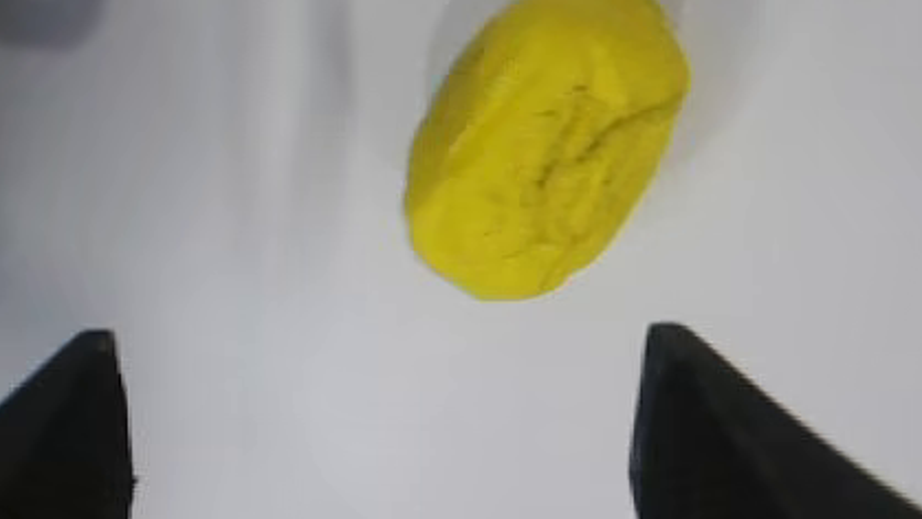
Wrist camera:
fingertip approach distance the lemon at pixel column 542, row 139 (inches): 4
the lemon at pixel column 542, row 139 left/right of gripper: right
